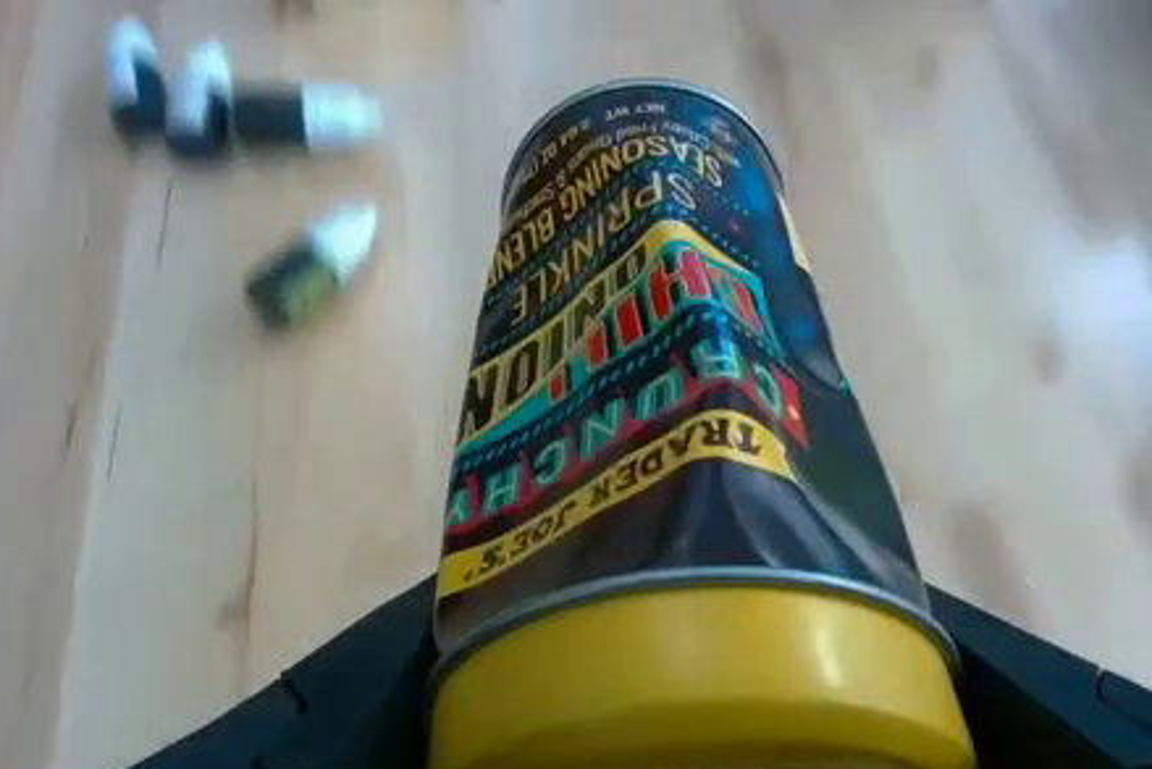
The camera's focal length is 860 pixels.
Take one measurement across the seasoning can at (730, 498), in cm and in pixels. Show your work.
Physical size ≈ 4.3 cm
Endpoints: (450, 498), (893, 498)
Size in pixels = 893 - 450 = 443 px
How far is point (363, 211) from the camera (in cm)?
28.7
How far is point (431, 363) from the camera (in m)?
0.27
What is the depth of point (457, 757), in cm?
6.7
